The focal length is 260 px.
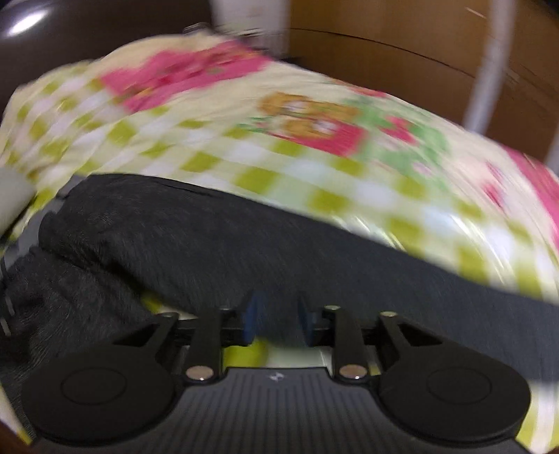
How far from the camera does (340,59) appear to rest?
1781mm

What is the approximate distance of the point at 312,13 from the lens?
1.62 meters

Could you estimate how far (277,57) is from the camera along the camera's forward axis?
150.6 centimetres

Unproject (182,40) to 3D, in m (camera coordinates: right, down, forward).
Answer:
(-0.395, -0.772, 0.819)

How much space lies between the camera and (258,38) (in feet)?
4.57

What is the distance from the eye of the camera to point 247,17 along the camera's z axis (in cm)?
142.2

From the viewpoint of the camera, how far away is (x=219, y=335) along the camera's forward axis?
0.07 meters

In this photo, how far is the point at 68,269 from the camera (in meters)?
0.23

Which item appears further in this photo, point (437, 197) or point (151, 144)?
point (151, 144)

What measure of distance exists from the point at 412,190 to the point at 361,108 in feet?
1.37

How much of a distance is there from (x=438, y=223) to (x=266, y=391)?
37.2 centimetres

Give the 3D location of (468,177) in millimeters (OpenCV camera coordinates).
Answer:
(407, -109, 447)

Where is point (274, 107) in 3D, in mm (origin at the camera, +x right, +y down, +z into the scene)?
(-14, -314, 637)

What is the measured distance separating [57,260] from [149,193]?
6.20 inches

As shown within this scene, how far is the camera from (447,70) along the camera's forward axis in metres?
1.38

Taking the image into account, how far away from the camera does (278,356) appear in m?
0.20

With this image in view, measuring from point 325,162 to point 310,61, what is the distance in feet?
6.57

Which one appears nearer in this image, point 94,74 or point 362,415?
point 362,415

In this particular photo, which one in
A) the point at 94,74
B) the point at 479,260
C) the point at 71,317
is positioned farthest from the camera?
the point at 94,74

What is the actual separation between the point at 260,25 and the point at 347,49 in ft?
2.35

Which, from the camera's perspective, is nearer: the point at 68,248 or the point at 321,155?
the point at 68,248

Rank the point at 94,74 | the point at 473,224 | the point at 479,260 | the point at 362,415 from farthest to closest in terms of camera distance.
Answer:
the point at 94,74 > the point at 473,224 > the point at 479,260 > the point at 362,415
